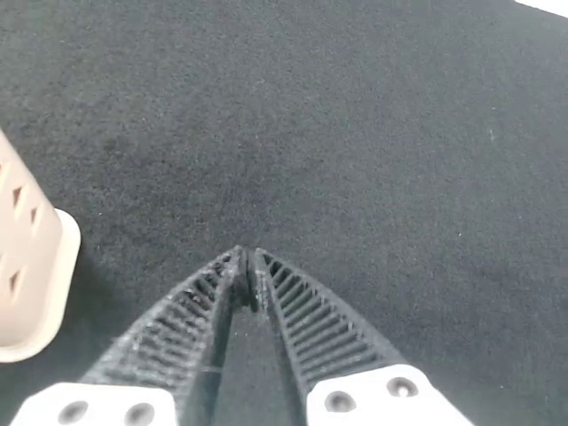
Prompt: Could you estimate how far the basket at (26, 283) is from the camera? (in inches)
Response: 6.4 inches

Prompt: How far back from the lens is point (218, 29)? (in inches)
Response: 11.1 inches

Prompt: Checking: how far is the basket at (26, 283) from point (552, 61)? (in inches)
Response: 15.0 inches

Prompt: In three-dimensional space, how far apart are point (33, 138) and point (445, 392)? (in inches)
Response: 10.0 inches

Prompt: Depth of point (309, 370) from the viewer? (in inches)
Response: 3.3 inches

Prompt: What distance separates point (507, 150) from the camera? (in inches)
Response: 10.6 inches

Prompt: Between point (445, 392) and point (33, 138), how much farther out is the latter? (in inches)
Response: 1.2 inches

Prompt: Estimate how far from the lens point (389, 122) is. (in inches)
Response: 10.4 inches

